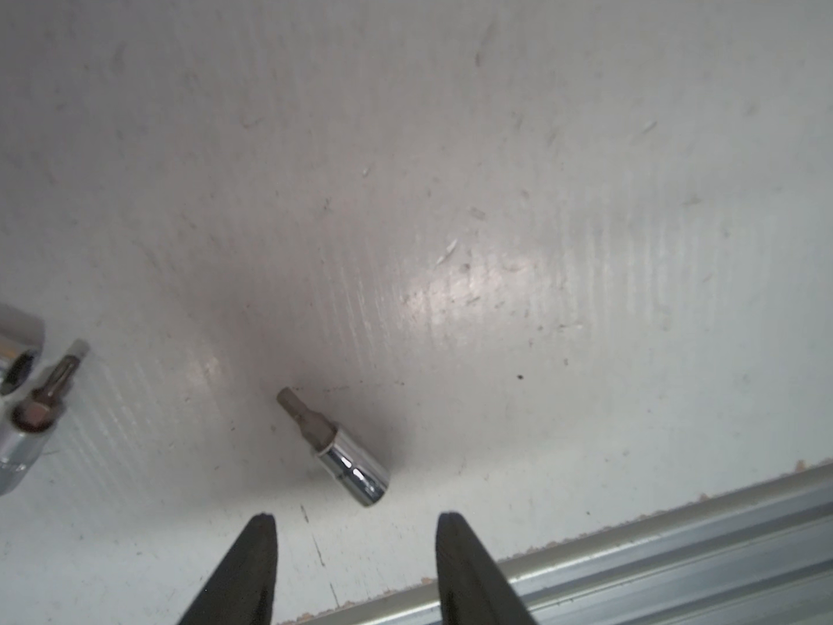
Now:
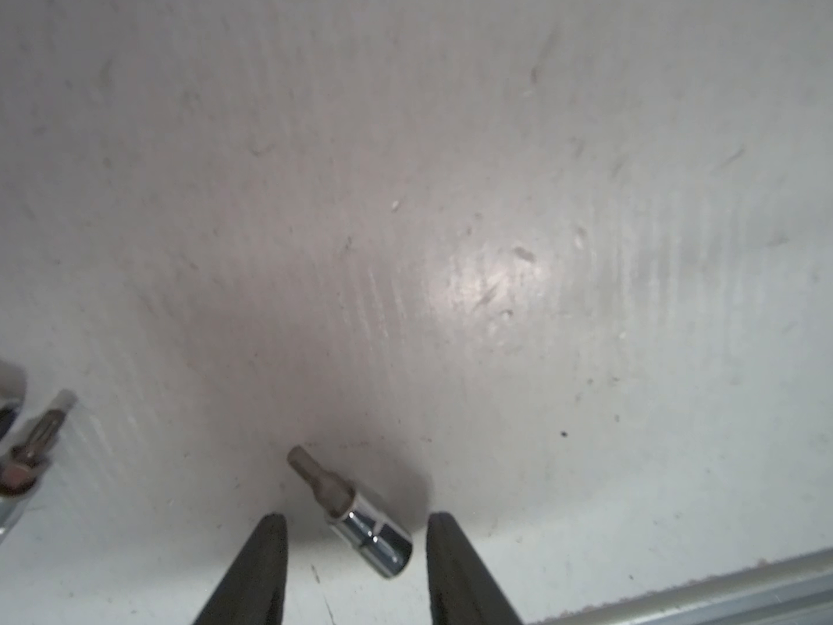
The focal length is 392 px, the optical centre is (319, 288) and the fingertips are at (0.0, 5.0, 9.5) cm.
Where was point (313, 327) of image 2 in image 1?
[297, 280]
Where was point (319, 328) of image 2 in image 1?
[302, 281]
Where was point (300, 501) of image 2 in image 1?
[289, 441]
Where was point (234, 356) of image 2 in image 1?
[228, 307]
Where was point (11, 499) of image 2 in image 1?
[33, 435]
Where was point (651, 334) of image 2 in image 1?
[590, 284]
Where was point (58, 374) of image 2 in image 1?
[73, 325]
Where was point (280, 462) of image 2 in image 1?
[270, 404]
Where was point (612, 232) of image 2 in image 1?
[551, 194]
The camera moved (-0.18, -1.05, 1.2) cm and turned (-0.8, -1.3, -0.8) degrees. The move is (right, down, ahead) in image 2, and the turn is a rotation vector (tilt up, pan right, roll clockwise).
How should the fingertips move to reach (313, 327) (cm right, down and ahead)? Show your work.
Same point in image 1: (297, 280)
Lens distortion: small
Without the rotation = (297, 280) rotated by (0.8, 1.3, 0.8) degrees = (306, 274)
Disparity in y = 274 − 327 = -53 px
Pixels from centre = 274 − 288 = -14 px
Depth = (focal length × move down − pixels from centre × move ahead) / disparity = (392 × (-1.05) − (-14) × 1.2) / (-53) = (-411.6 − (-16.8)) / (-53) = -394.8 / (-53) = 7.4 cm
Right of the camera = (x − centre x) × depth / focal length = (313 − 319) × 7.4 / 392 = -0.1 cm
Down from the camera = (y − centre y) × depth / focal length = (327 − 288) × 7.4 / 392 = 0.7 cm
From the fingertips = (right, down, depth) − fingertips = (-0.1, 0.7, 7.4) − (0.0, 5.0, 9.5) = (-0.1, -4.3, -2.1) cm
Between the fingers? no
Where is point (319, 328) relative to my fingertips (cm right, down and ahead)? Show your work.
Same point in image 1: (302, 281)
Lens distortion: small
Without the rotation = (302, 281) rotated by (0.8, 1.3, 0.8) degrees = (311, 275)
Disparity in y = 275 − 328 = -53 px
Pixels from centre = 275 − 288 = -13 px
Depth = (focal length × move down − pixels from centre × move ahead) / disparity = (392 × (-1.05) − (-13) × 1.2) / (-53) = (-411.6 − (-15.6)) / (-53) = -396 / (-53) = 7.5 cm
Right of the camera = (x − centre x) × depth / focal length = (319 − 319) × 7.5 / 392 = 0.0 cm
Down from the camera = (y − centre y) × depth / focal length = (328 − 288) × 7.5 / 392 = 0.8 cm
From the fingertips = (right, down, depth) − fingertips = (0.0, 0.8, 7.5) − (0.0, 5.0, 9.5) = (0.0, -4.2, -2.0) cm
Between the fingers? no
